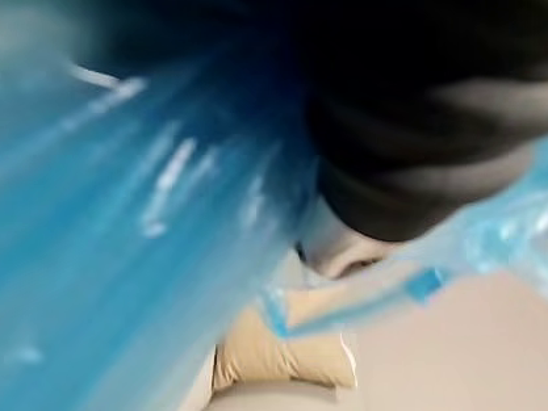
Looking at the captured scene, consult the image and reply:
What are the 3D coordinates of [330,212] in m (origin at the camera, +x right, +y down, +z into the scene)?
(0.010, 0.001, 0.073)

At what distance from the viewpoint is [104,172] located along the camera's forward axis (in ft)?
0.274

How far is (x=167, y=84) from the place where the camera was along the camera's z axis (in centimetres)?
7.6

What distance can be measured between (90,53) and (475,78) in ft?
0.217

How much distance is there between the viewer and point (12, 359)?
0.295 ft

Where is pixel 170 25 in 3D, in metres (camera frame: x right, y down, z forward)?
(-0.018, -0.030, 0.069)

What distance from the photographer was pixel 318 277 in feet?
0.323

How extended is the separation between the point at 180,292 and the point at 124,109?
0.138 feet

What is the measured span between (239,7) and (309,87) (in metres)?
0.018

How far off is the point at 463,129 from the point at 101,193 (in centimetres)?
7.0

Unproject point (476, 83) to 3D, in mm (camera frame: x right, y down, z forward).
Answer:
(24, -14, 48)

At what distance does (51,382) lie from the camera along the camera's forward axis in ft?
0.301

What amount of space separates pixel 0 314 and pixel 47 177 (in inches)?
1.37

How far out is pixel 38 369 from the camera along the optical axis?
9.1 centimetres

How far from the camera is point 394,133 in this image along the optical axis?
2.12 inches

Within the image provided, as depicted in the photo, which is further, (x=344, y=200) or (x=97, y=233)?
(x=97, y=233)

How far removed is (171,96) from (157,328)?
55 mm

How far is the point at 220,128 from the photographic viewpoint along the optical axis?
0.253ft

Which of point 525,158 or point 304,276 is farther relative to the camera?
point 304,276

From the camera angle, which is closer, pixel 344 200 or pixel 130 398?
pixel 344 200

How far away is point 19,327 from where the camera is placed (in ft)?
0.296
